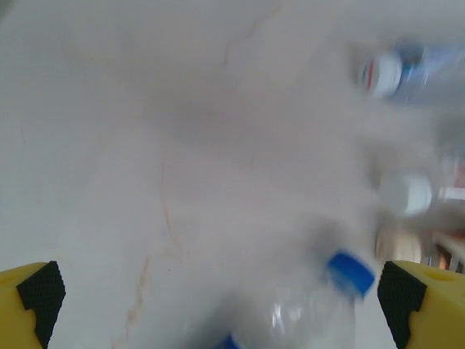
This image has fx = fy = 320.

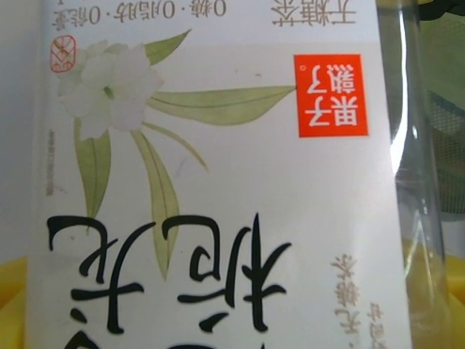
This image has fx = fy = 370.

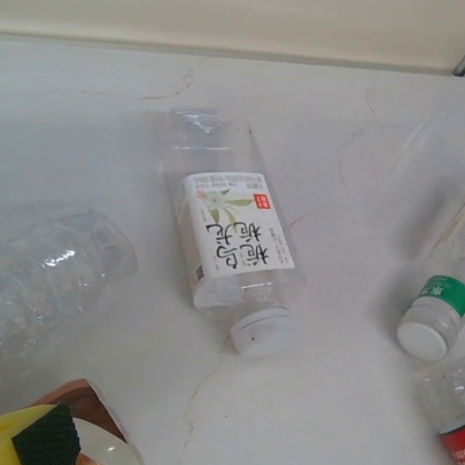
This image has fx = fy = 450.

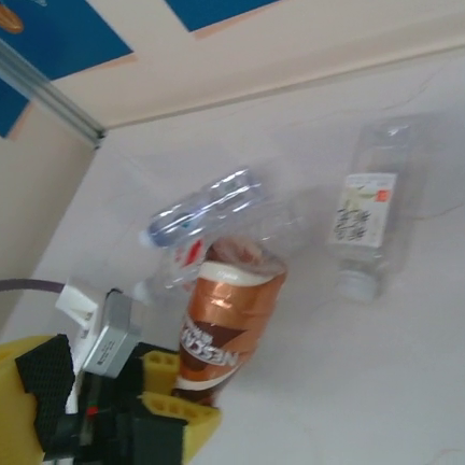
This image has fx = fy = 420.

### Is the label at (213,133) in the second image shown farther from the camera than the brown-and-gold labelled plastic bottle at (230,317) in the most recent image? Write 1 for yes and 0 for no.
0

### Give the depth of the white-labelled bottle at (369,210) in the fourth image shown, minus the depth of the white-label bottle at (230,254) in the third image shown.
12.9 centimeters

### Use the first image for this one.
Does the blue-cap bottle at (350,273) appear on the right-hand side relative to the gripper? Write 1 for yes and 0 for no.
1

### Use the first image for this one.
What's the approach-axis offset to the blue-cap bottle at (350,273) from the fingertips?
9.1 centimeters

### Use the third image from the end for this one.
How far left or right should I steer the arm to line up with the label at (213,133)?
left: 0.4 centimeters

